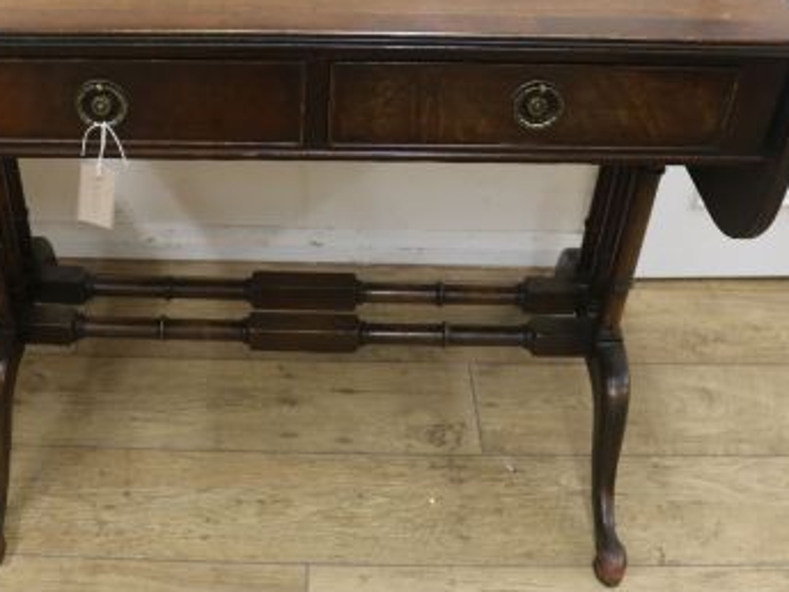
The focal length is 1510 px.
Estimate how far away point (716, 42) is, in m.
1.283
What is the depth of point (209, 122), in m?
1.351
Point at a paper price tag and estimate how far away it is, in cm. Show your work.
Pixel: (97, 193)
Endpoints: (92, 161), (99, 226)
Size in pixels = sqrt((99 - 92)^2 + (226 - 161)^2) = 65 px
Physical size: about 5.9 cm
Depth = focal length * physical size / size in pixels = 1510 * 5.9 / 65 = 137.1 cm
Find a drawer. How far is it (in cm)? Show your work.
Pixel: (537, 104)
Endpoints: (331, 104), (771, 104)
Size in pixels = 771 - 331 = 440 px
Physical size: about 38.9 cm
Depth = focal length * physical size / size in pixels = 1510 * 38.9 / 440 = 133.5 cm
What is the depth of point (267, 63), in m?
1.312
